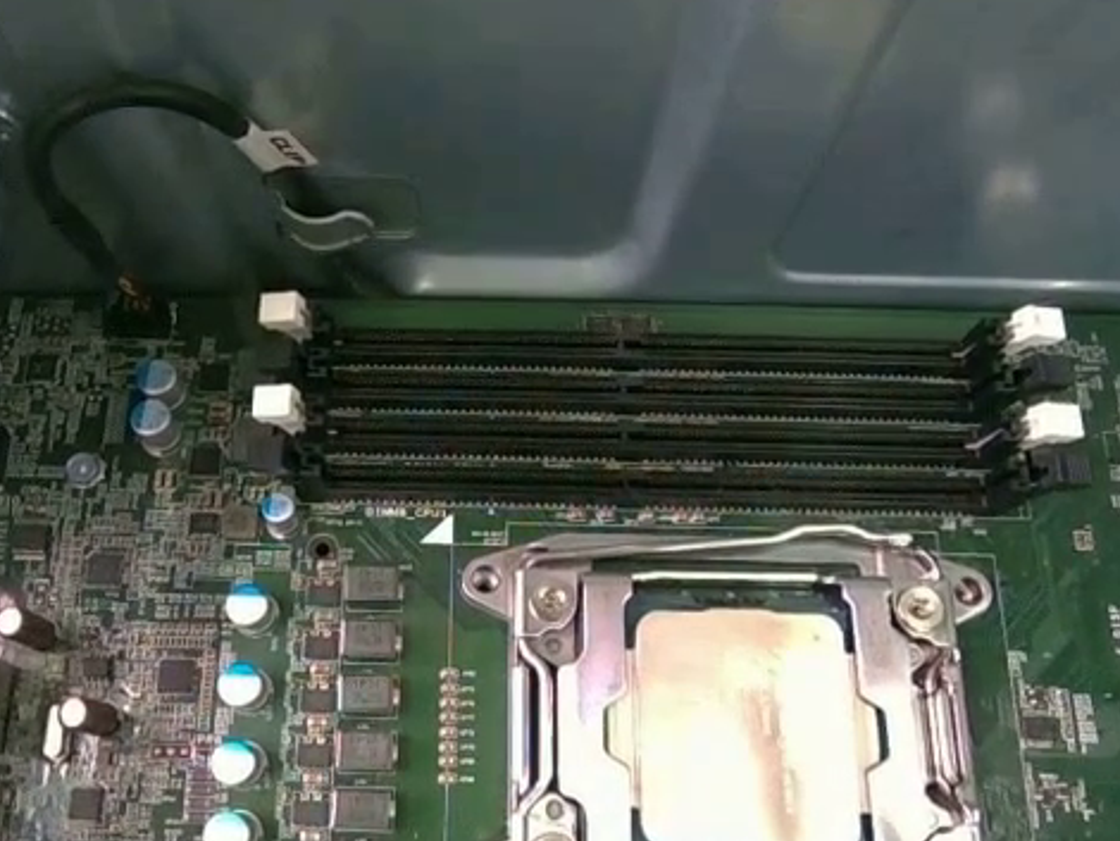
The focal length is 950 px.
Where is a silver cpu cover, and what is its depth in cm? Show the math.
Location: (737, 708)
Opposite edges: (514, 751), (966, 735)
Size in pixels = √((966 − 514)² + (751 − 735)²) = 452 px
Physical size ≈ 8.2 cm
Depth = focal length × physical size ÷ size in pixels = 950 × 8.2 ÷ 452 = 17.2 cm
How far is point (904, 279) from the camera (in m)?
0.19
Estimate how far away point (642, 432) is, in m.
0.19
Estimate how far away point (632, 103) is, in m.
0.15
